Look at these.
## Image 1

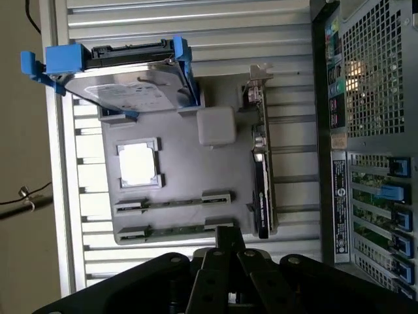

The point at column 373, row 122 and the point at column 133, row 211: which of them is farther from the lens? The point at column 133, row 211 is farther.
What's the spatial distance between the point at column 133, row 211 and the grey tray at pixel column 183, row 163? It comes to 8.4 cm.
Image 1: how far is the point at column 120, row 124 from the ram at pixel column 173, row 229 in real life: I'd say 15.3 cm.
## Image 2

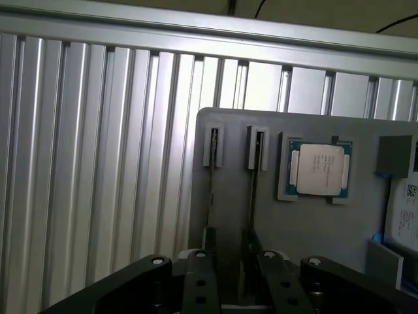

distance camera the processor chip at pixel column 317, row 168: I'd say 21.2 cm.
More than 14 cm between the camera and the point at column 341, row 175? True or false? true
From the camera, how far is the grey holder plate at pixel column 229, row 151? Close to 22.5 cm.
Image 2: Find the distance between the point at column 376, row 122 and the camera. I'd estimate 22.4 cm.
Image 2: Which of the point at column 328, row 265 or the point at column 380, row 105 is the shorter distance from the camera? Pretty sure it's the point at column 328, row 265.
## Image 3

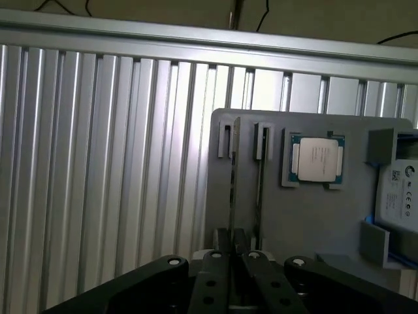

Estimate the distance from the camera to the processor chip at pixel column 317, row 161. It's roughly 24.8 cm from the lens.
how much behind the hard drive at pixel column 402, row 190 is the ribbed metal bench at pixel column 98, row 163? 5.0 cm more distance.
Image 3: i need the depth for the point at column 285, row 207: Around 26.3 cm.
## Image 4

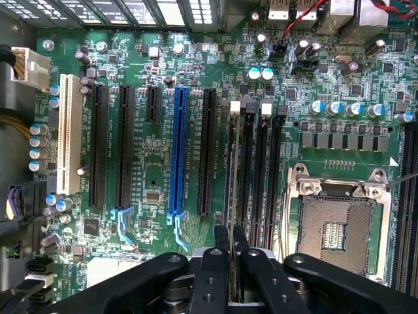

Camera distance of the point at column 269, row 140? The camera is 18.6 cm from the point at column 269, row 140.
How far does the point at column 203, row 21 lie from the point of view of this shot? Its depth is about 17.1 cm.
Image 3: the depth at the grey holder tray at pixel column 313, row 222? It's 26.3 cm away.
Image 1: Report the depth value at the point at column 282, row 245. Maybe 34.1 cm.
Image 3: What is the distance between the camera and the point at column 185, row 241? Approximately 27.4 cm.
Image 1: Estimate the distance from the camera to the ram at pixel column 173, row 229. The ram at pixel column 173, row 229 sits about 33.2 cm away.
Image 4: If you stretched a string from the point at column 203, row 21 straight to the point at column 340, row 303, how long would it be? About 17.2 cm.
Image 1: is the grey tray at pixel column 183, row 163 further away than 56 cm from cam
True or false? false
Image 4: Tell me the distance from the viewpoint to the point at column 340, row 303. Somewhere near 8.8 cm.
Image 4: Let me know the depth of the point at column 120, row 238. It's 19.8 cm away.
